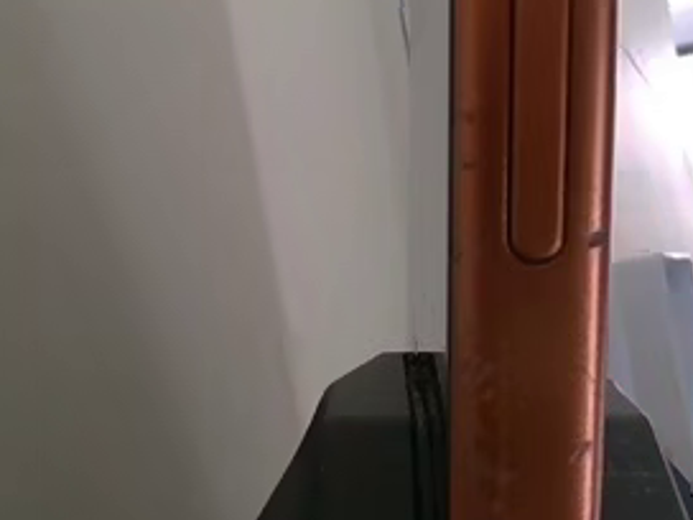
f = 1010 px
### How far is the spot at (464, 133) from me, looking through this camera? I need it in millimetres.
60 millimetres

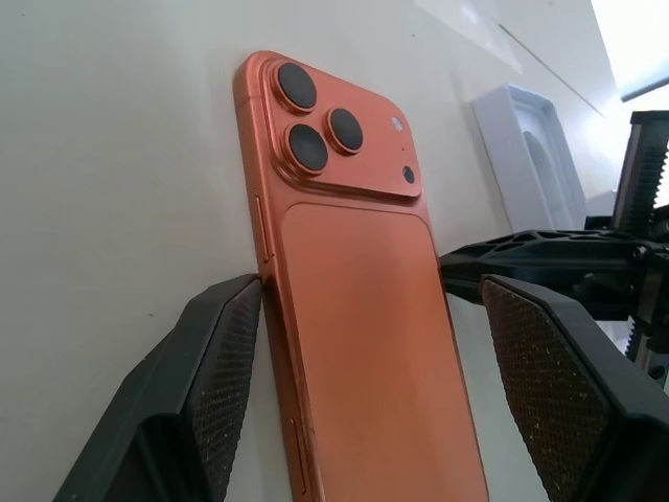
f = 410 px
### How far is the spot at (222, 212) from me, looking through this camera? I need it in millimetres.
107 millimetres

